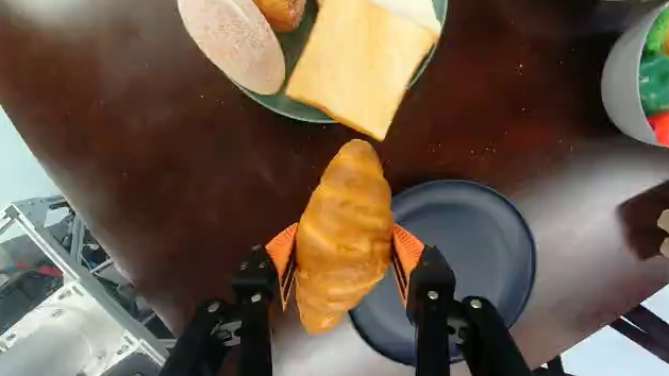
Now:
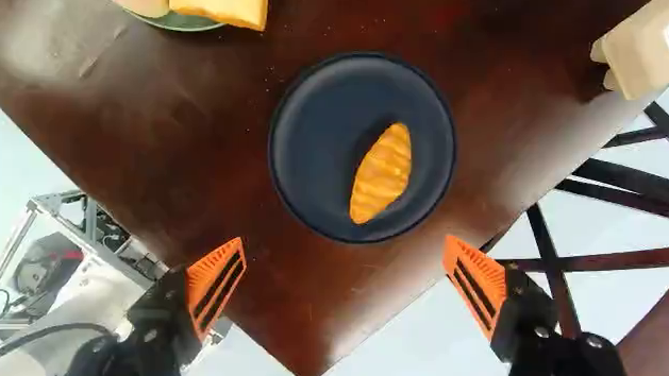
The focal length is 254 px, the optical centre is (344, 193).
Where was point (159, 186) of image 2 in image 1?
[206, 267]
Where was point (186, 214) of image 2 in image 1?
[230, 302]
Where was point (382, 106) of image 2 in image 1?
[470, 233]
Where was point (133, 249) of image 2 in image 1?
[117, 271]
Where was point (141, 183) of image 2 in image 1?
[187, 260]
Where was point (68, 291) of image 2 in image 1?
[36, 319]
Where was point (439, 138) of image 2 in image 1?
[516, 275]
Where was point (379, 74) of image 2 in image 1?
[477, 204]
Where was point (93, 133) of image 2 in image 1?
[142, 194]
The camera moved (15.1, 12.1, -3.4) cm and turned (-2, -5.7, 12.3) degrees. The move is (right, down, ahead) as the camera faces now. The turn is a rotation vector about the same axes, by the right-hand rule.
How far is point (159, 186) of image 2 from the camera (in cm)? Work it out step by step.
Same point in image 1: (206, 267)
Lens distortion: small
With the camera's turn undone = (206, 267) rotated by (2, 5.7, -12.3) degrees = (255, 278)
Disparity in x = 255 - 159 = 96 px
Pixels from centre = 255 - 344 = -89 px
Depth = (focal length * move right - pixels from centre * move ahead) / disparity = (254 * 15.1 - (-89) * (-3.4)) / 96 = (3835.4 - 302.6) / 96 = 3532.8 / 96 = 36.8 cm
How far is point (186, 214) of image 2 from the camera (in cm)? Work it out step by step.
Same point in image 1: (230, 302)
Lens distortion: small
With the camera's turn undone = (230, 302) rotated by (2, 5.7, -12.3) degrees = (284, 306)
Disparity in x = 284 - 186 = 98 px
Pixels from centre = 284 - 344 = -60 px
Depth = (focal length * move right - pixels from centre * move ahead) / disparity = (254 * 15.1 - (-60) * (-3.4)) / 98 = (3835.4 - 204) / 98 = 3631.4 / 98 = 37.1 cm
